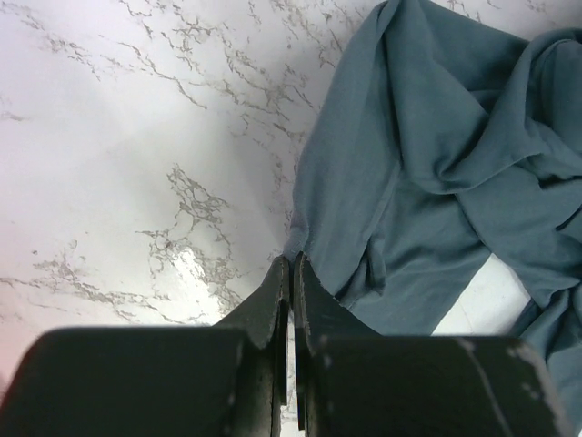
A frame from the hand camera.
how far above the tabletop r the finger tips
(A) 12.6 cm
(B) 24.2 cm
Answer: A
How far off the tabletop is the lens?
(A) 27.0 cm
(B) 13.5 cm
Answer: A
